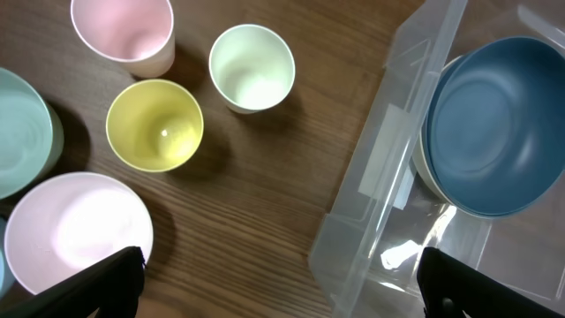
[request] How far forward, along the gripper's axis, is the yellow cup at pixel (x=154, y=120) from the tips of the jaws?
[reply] 22.0 cm.
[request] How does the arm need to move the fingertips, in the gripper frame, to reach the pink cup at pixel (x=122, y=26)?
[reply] Left: 16.6 cm; up: 6.6 cm; forward: 25.3 cm.
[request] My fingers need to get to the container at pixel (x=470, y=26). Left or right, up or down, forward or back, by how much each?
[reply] Right: 23.8 cm; up: 6.5 cm; forward: 32.9 cm.
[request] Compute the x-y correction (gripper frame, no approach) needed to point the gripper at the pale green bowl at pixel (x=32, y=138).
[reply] Left: 25.3 cm; down: 3.5 cm.
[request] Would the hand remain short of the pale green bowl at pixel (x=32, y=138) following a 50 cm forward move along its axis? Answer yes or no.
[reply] No.
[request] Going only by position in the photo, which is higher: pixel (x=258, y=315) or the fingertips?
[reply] The fingertips.
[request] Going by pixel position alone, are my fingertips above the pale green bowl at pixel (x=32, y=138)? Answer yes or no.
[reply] No.
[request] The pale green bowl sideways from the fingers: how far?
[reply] Left: 25.3 cm.
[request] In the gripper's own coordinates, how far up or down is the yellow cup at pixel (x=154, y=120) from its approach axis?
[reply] Down: 2.4 cm.
